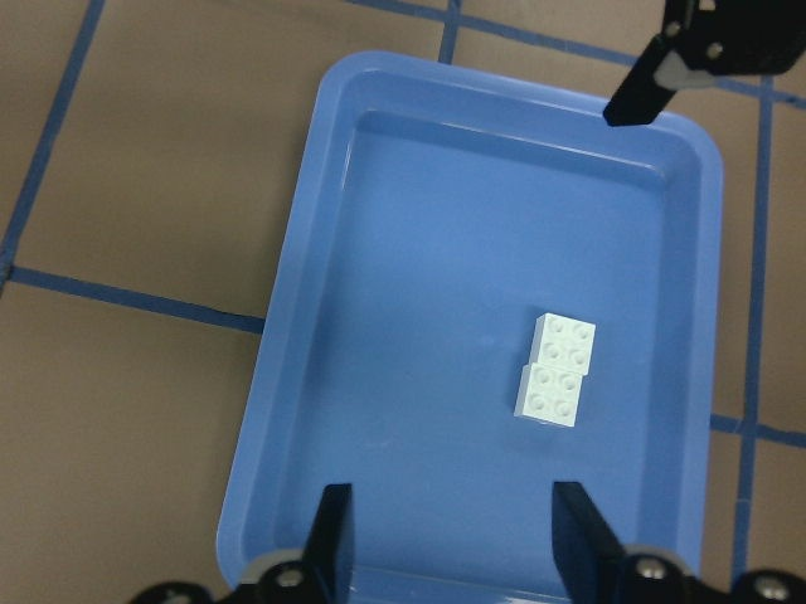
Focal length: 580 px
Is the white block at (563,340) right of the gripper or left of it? right
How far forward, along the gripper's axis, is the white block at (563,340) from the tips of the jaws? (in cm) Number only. 22.3
